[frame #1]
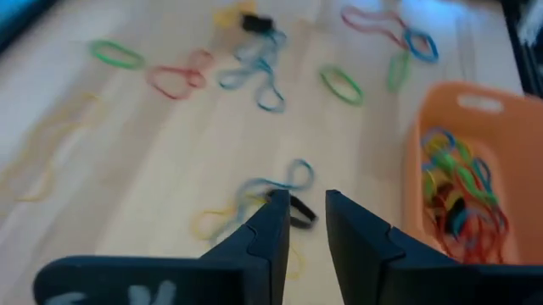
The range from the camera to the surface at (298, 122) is thirty-five centimetres.
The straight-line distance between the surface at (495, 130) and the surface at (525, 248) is thirteen centimetres.
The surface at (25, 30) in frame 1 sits thirty-eight centimetres from the camera.
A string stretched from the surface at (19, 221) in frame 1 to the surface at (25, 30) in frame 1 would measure twenty-eight centimetres.
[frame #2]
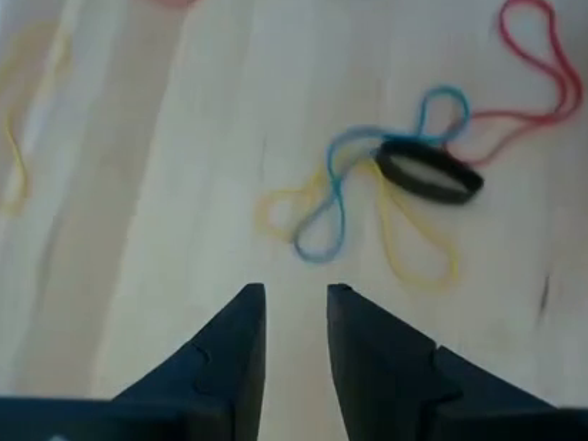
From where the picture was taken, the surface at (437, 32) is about thirty centimetres away.
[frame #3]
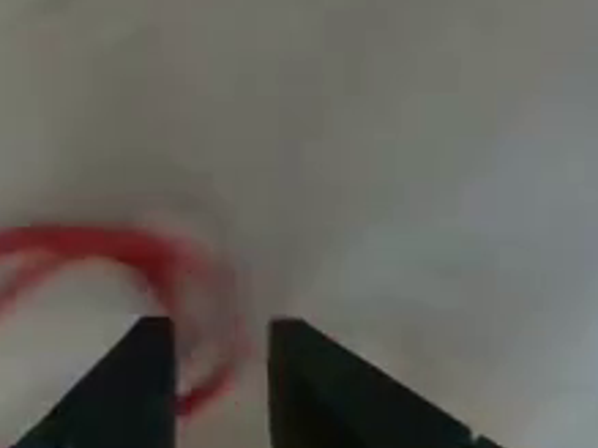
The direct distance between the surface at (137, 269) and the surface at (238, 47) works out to three centimetres.
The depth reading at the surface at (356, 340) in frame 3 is twelve centimetres.
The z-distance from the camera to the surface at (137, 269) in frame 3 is eleven centimetres.
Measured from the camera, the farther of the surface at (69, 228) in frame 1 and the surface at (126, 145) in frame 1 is the surface at (126, 145) in frame 1.
